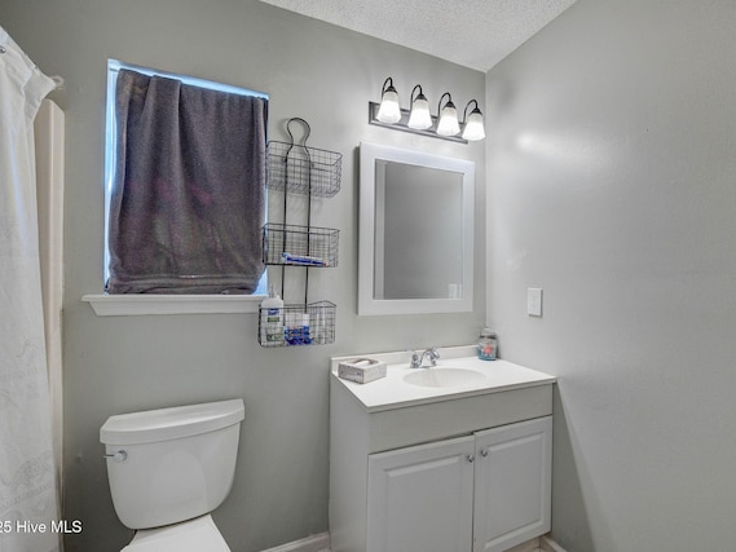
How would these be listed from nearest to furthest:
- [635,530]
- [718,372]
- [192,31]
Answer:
[718,372], [635,530], [192,31]

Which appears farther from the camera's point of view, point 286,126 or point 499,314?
point 499,314

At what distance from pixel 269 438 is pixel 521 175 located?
1.72 metres

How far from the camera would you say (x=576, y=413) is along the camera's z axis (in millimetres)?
1410

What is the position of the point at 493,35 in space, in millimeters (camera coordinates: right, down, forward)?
(616, -1175, 1650)

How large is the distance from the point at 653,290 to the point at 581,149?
64 centimetres

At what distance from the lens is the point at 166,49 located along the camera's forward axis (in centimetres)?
136

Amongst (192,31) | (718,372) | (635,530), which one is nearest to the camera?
(718,372)

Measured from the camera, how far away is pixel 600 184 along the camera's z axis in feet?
4.33

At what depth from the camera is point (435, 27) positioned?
63.6 inches

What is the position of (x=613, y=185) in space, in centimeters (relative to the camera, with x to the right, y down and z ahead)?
(94, -34, 127)

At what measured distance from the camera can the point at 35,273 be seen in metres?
1.04

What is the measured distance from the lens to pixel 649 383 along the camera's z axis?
45.4 inches

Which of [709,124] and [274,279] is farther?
[274,279]

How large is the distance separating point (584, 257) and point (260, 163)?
4.60 feet

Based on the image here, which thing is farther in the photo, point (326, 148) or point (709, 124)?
point (326, 148)

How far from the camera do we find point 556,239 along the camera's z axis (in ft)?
4.96

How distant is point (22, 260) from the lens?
0.98 m

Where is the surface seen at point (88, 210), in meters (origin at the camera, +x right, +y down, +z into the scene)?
(-1.01, -0.24, 1.27)

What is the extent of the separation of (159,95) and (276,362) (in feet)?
3.79

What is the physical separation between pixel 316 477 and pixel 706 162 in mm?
1870

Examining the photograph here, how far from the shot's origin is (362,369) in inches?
55.5

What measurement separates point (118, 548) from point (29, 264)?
3.56 feet
